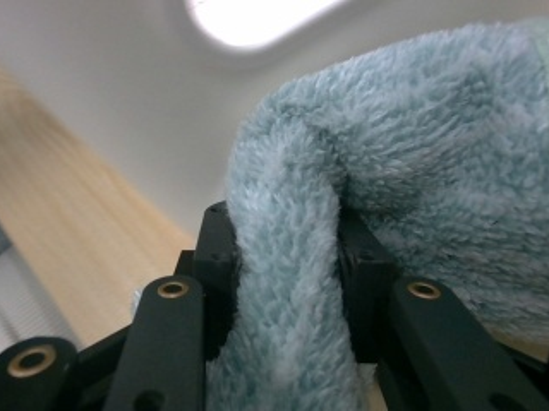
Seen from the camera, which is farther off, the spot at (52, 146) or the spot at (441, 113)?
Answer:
The spot at (52, 146)
